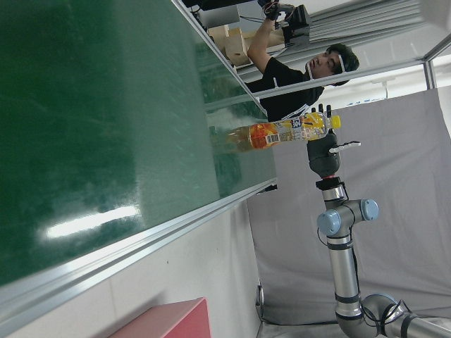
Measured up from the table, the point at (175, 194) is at 0 millimeters.
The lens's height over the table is 127 millimeters.
